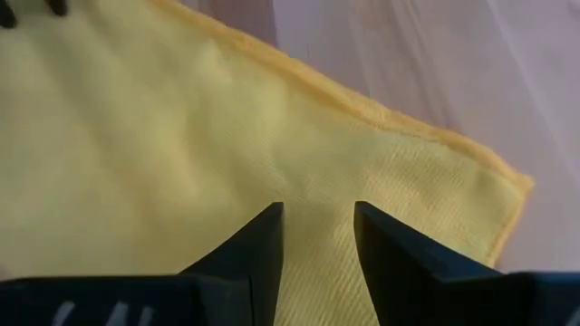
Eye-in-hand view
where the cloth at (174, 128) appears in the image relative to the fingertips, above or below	above
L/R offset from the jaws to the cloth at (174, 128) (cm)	7 left
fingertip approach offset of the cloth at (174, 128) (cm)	4
